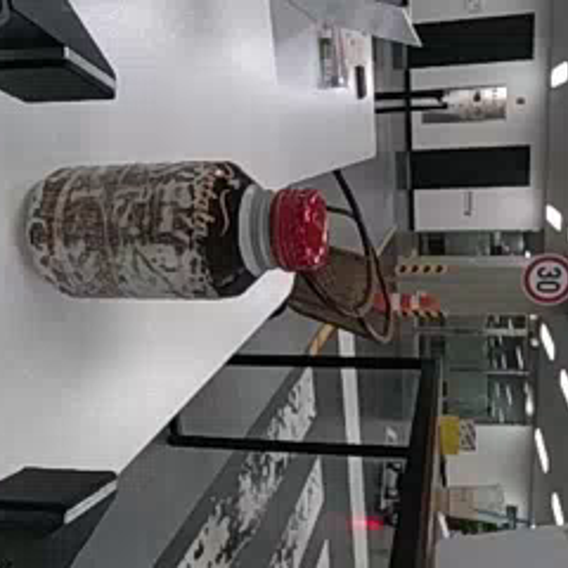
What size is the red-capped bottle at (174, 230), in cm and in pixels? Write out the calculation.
Real size ~ 13.4 cm
Opposite edges: (27, 230), (325, 230)
Size in pixels = 325 - 27 = 298 px
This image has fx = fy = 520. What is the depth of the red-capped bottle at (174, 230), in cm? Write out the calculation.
Distance from the camera = focal length * real size / size in pixels = 520 * 13.4 / 298 = 23.4 cm
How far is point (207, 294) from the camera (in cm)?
23.1
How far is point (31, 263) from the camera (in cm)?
23.6
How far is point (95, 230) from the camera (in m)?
0.221
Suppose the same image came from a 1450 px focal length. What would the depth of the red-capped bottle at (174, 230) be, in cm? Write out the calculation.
Distance from the camera = focal length * real size / size in pixels = 1450 * 13.4 / 298 = 65.2 cm
